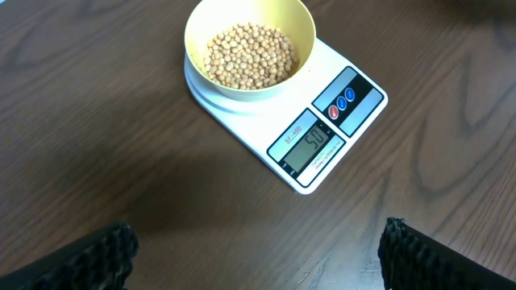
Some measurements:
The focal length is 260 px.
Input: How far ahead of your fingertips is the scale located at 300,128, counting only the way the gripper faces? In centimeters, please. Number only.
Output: 18.1
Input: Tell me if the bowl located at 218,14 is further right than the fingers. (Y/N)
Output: N
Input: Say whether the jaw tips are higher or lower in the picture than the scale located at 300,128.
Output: lower
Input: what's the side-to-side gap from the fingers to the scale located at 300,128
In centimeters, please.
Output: right by 4.2
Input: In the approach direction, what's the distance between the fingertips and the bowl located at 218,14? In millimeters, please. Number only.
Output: 227
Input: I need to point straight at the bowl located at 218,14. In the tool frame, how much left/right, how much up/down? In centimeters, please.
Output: left by 4.2, then up by 7.5
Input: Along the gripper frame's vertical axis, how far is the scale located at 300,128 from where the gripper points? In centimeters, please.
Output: down by 3.2
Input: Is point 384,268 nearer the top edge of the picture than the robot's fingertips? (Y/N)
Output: N
